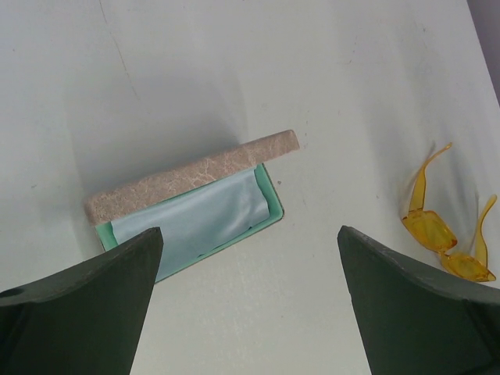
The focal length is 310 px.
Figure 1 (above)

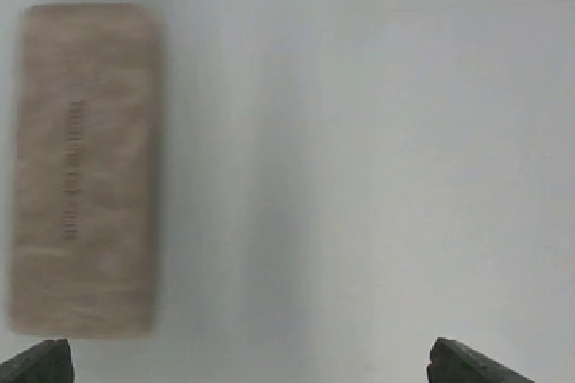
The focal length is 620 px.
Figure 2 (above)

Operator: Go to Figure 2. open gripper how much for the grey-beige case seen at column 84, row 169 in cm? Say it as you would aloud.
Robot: seven centimetres
